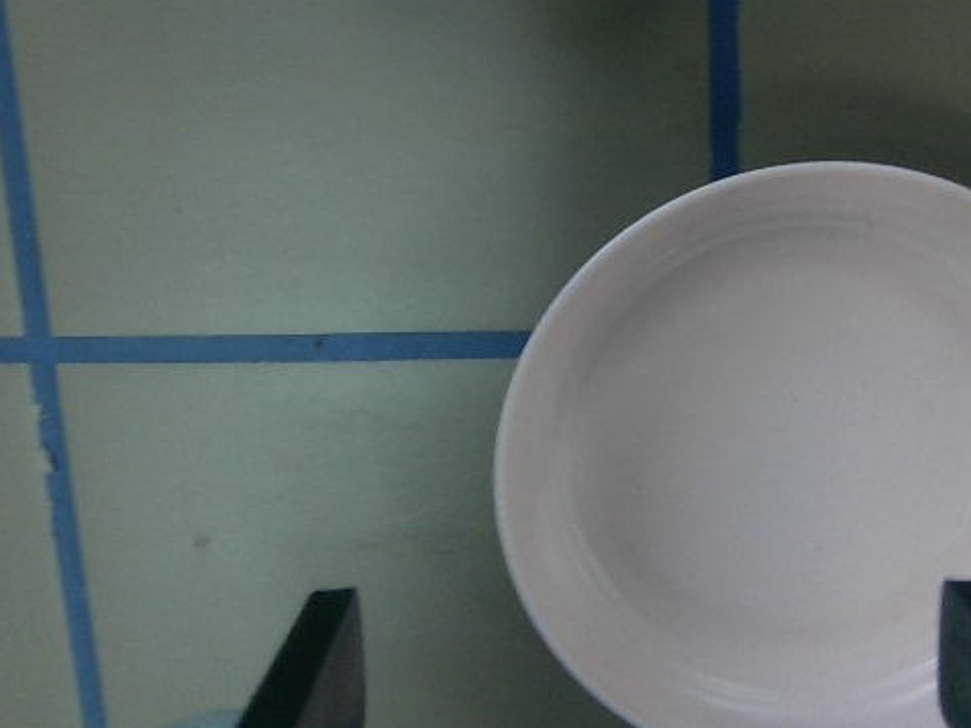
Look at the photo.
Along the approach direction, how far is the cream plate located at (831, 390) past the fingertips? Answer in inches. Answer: Still 6.2 in.
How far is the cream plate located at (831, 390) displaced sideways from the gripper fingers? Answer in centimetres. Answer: 7.5 cm to the right, approximately.
